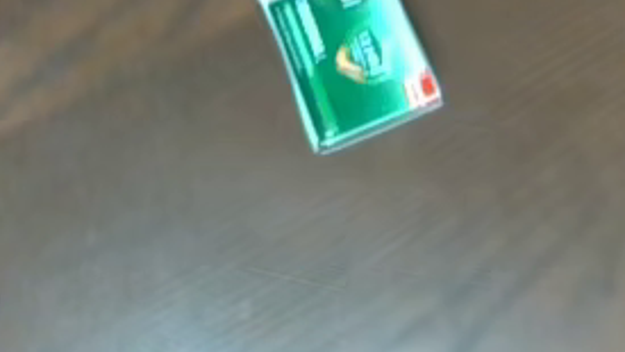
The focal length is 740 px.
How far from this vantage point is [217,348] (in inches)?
12.97

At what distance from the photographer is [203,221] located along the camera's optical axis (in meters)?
0.321

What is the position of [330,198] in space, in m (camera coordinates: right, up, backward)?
(0.008, -0.009, -0.320)

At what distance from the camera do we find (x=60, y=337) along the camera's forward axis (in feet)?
1.073

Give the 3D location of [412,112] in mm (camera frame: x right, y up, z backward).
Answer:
(43, 27, -311)

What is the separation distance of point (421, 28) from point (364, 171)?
66 mm

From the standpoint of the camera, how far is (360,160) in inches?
12.52

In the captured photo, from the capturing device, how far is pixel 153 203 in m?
0.319

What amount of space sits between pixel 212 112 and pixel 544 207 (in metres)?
0.150

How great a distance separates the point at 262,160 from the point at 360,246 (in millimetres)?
56

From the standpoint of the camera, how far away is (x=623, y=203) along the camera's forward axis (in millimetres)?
324

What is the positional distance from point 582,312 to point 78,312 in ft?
0.719

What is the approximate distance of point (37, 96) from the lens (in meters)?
0.311

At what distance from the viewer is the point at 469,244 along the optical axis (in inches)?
12.79

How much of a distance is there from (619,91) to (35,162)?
0.253m

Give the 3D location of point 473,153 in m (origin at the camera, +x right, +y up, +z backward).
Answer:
(0.070, 0.010, -0.319)

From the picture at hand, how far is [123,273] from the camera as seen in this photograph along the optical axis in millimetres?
323

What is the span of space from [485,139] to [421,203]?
0.039 meters
